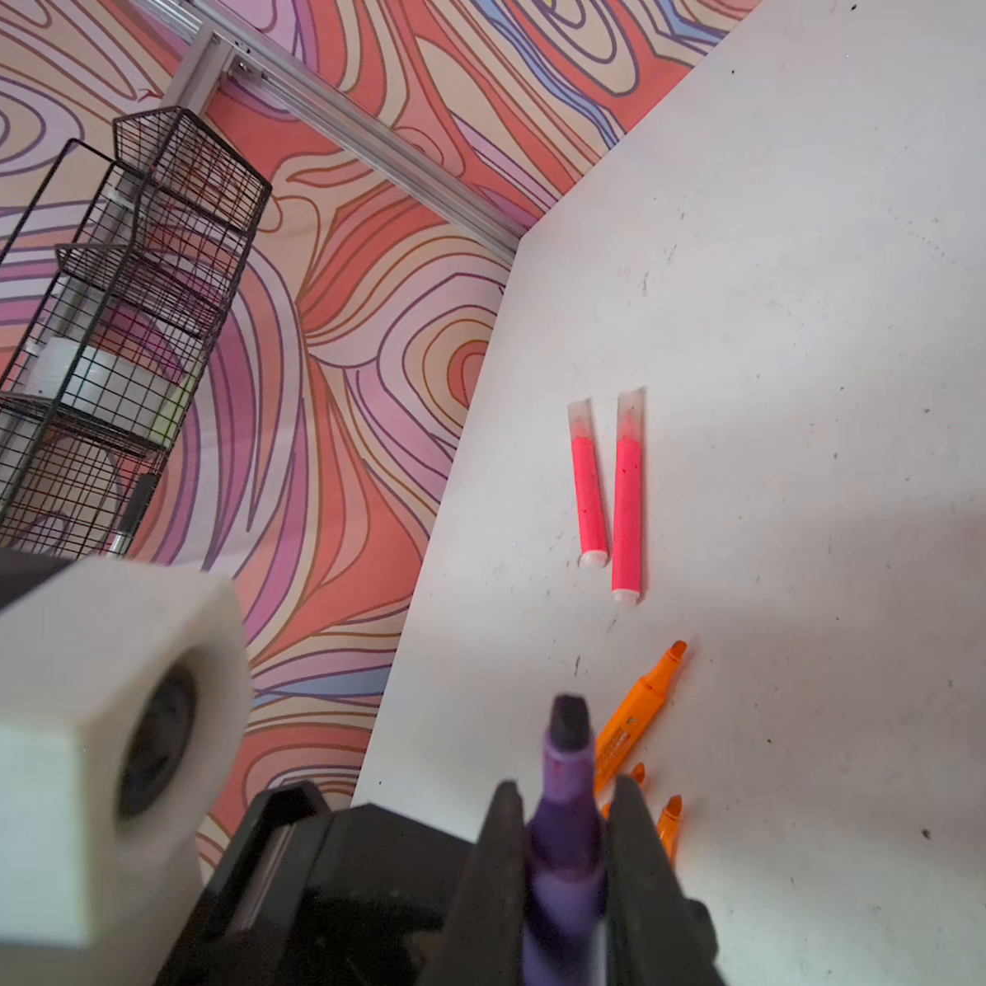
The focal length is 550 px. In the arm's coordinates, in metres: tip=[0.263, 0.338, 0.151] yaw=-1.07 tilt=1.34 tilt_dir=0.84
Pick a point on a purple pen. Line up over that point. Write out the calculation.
Purple pen: at (565, 823)
Spot straight below the gripper: (944, 875)
Error right in the picture: about 0.017 m (as if seen from straight overhead; perspective puts the point's pixel left of the landing spot)
Error up in the picture: about -0.006 m (as if seen from straight overhead; perspective puts the point's pixel above the landing spot)
Picture right, in the arm's axes = (cos(yaw), sin(yaw)) = (cos(-1.07), sin(-1.07)) = (0.480, -0.877)
Picture up, in the arm's axes = (-sin(yaw), cos(yaw)) = (0.877, 0.480)
Move = error right * picture right + error up * picture up = 0.017 * (0.480, -0.877) + (-0.006) * (0.877, 0.480) = (0.003, -0.018) m
New position = tip + move = (0.263, 0.338) + (0.003, -0.018) = (0.266, 0.320) m
Length of the move = sqrt(0.003^2 + (-0.018)^2) = 0.018 m
Lined up already (within 0.02 m)? 0.018 < 0.02, so yes
